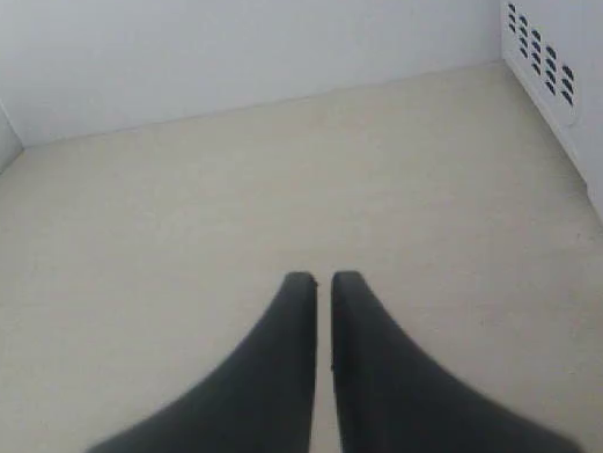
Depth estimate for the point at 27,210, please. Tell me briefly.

Close to 24.2in.

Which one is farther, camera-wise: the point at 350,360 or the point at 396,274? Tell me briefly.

Probably the point at 396,274.

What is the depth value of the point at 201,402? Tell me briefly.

Close to 2.8in.

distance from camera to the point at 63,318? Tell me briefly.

Around 17.9in.

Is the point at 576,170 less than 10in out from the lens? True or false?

False

